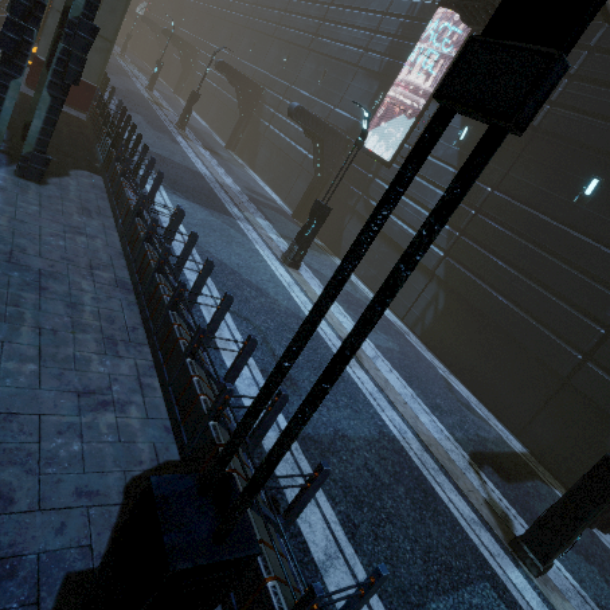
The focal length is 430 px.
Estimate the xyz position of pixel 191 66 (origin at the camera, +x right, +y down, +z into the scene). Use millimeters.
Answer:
(-11145, -23783, 43300)

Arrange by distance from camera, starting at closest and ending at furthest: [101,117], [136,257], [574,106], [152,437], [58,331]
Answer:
1. [152,437]
2. [58,331]
3. [136,257]
4. [574,106]
5. [101,117]

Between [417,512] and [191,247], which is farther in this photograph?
[191,247]

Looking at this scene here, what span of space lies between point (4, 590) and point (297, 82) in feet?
95.0

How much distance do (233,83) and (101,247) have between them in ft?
79.4

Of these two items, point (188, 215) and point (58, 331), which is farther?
point (188, 215)

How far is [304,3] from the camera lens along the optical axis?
28.6 meters

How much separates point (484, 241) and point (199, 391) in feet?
40.0

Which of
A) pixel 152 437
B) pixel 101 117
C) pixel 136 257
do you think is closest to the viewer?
pixel 152 437

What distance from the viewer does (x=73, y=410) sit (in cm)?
549

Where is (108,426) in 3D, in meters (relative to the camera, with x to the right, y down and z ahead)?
(-2.42, 1.50, 5.54)

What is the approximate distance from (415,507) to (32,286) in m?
7.24

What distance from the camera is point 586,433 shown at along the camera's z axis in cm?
1127

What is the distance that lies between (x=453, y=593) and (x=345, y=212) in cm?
1721

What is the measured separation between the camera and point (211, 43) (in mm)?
42055

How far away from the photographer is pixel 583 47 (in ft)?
43.9

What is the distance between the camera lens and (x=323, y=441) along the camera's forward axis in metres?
7.55

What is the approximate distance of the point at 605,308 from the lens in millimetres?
11339

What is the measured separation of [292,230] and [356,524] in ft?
51.3

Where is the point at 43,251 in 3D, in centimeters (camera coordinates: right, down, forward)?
(-468, -97, 808)

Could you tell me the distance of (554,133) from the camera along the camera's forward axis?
13508 mm

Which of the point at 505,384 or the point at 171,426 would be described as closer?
the point at 171,426

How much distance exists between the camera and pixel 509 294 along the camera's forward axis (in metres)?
13.5
